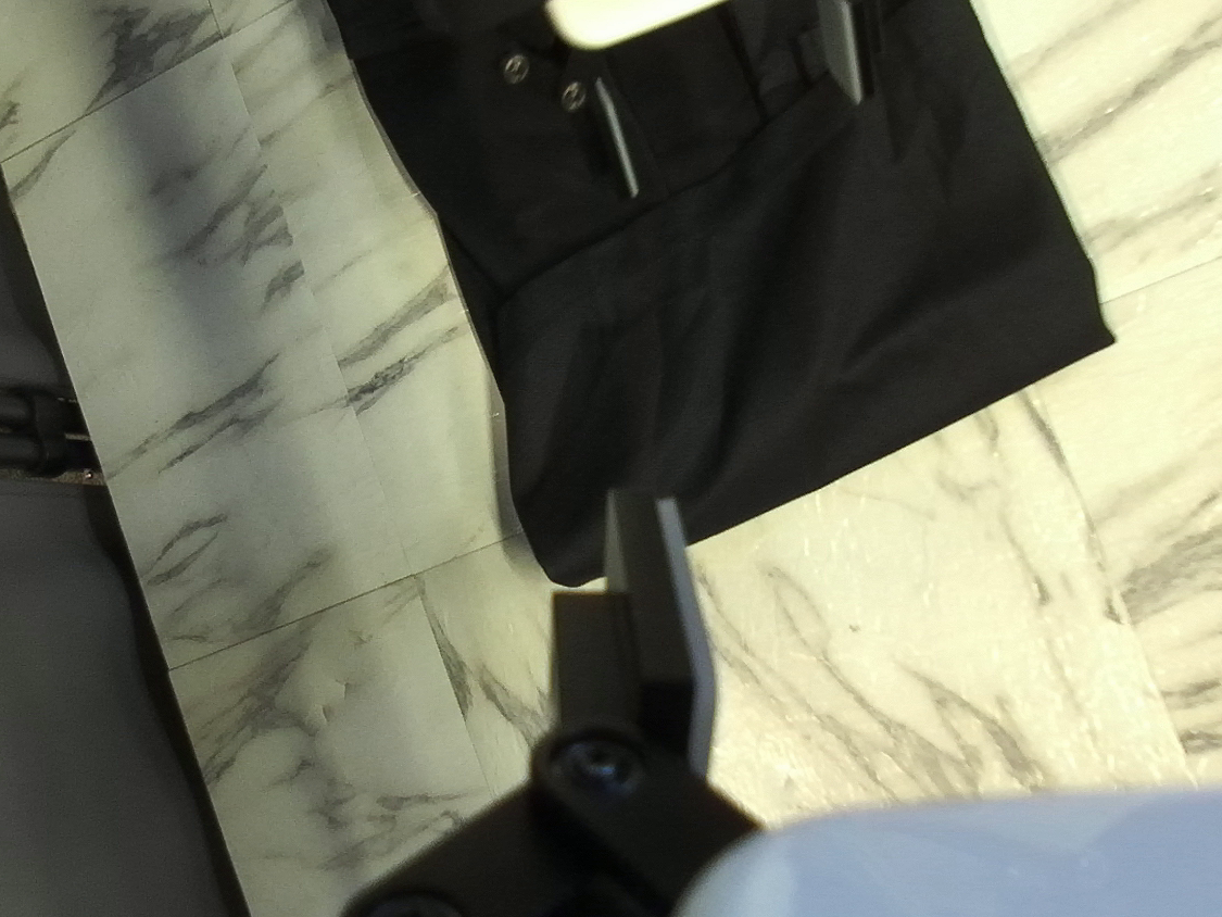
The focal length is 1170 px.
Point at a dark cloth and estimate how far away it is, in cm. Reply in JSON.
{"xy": [747, 322], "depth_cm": 53.3}
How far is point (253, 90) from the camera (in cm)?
62.9
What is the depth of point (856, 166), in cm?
52.1
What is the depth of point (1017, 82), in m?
0.52
